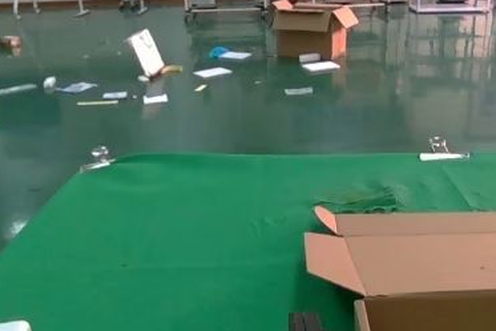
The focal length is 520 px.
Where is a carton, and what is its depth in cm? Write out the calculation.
Pixel: (307, 28)
Edge pixels: (312, 52), (316, 5)
Apparent span = √((316 - 312)² + (52 - 5)²) = 47 px
Real span ≈ 37.5 cm
Distance = focal length · real span / apparent span = 520 · 37.5 / 47 = 414.9 cm
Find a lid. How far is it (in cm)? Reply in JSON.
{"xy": [390, 254], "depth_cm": 51.4}
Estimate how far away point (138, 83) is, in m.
3.508
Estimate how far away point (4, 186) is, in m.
2.178
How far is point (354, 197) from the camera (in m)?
0.688
